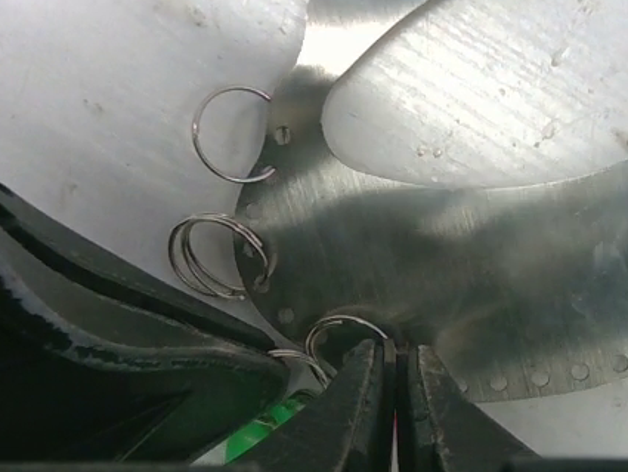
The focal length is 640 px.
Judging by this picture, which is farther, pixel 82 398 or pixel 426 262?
pixel 426 262

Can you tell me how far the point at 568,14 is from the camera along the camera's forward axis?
5.77 inches

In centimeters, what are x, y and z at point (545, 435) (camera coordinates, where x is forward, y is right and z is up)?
(15.5, 5.9, -5.1)

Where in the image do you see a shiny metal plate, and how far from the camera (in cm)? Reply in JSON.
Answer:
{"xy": [612, 261], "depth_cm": 14.6}

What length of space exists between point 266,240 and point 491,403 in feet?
0.231

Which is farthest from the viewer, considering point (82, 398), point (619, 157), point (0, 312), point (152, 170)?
point (152, 170)

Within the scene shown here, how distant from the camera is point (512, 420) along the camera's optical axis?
157 millimetres

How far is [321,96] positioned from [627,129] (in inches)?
2.92

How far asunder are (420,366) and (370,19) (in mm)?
85

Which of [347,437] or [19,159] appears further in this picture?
[19,159]

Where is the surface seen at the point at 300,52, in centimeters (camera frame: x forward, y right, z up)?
(16.1, -0.3, 4.4)

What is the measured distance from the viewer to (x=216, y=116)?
0.166 metres

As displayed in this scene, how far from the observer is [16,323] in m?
0.071

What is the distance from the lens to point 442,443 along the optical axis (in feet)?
0.272

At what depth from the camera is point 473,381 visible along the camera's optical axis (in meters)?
0.156

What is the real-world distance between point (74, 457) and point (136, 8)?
0.361ft

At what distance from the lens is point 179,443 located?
131 mm

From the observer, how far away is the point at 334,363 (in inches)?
6.36
